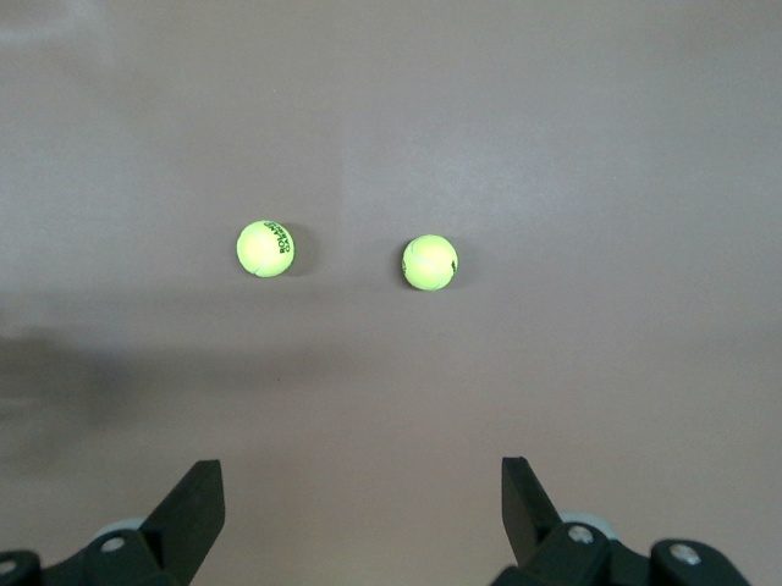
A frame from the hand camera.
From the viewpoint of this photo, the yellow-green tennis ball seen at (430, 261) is 56.1 cm away.
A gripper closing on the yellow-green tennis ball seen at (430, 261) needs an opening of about 6.6 cm.
